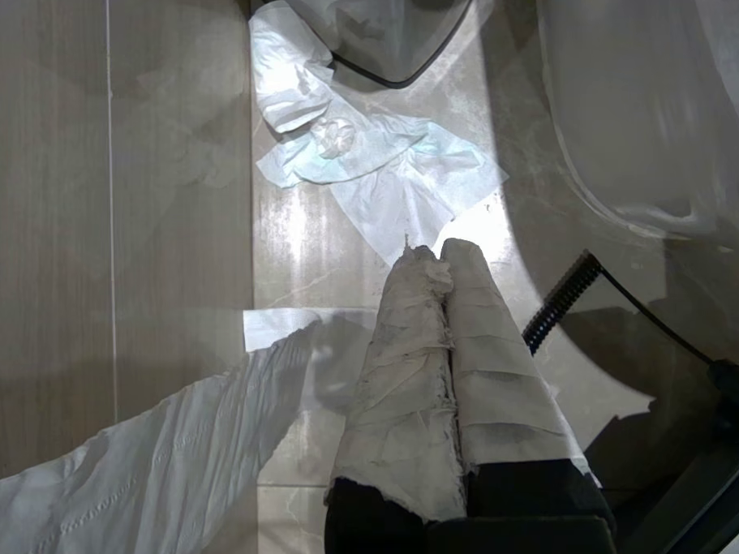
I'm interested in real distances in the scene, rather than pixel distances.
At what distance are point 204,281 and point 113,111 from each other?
0.575ft

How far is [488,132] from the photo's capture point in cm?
58.1

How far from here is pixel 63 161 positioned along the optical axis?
27.7 centimetres

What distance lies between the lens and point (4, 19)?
23.6cm

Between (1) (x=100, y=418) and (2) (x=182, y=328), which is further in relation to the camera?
(2) (x=182, y=328)

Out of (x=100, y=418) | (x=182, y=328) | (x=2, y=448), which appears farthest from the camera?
(x=182, y=328)

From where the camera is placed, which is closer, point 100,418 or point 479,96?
point 100,418

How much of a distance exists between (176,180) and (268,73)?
213 millimetres

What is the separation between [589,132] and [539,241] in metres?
0.12

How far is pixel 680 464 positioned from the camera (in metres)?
0.56

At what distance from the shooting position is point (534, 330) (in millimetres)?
575

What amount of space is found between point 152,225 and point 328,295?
0.820 feet

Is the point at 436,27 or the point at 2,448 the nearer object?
the point at 2,448

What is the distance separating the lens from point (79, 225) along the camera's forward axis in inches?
11.46

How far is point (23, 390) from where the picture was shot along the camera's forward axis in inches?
9.78

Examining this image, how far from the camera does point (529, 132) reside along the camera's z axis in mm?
578

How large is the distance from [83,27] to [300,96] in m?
0.28

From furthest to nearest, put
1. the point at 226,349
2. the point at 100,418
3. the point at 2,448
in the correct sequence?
the point at 226,349, the point at 100,418, the point at 2,448

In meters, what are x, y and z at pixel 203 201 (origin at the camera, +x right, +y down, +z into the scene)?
(-0.141, -0.065, 0.459)

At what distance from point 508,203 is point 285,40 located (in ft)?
0.94

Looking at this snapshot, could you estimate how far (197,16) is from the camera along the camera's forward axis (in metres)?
0.44

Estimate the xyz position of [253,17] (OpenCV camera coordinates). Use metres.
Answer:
(-0.118, -0.267, 0.553)

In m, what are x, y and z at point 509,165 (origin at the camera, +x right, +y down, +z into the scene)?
(0.154, -0.122, 0.580)
